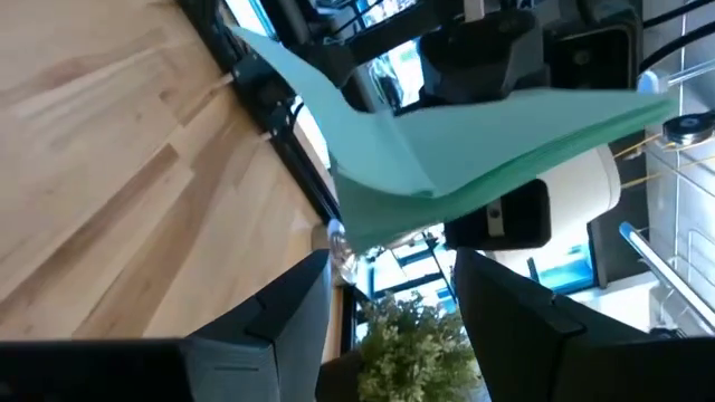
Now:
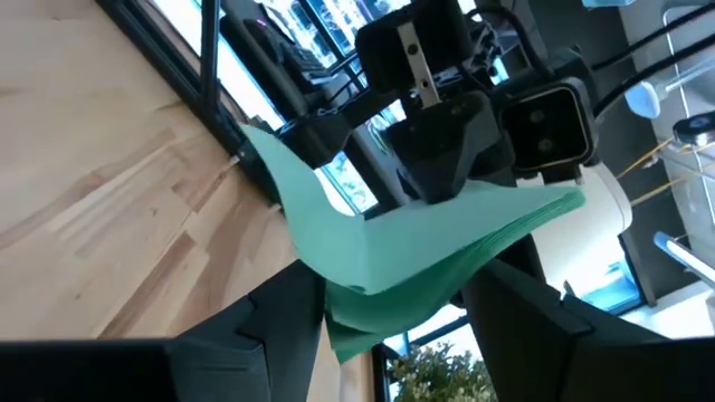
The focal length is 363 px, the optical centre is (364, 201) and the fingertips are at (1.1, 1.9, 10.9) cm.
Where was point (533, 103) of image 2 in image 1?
[580, 41]
